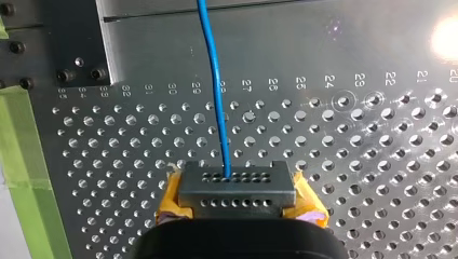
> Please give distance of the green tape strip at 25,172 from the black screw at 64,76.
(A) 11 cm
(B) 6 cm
A
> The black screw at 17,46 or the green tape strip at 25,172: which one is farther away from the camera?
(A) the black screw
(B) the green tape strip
B
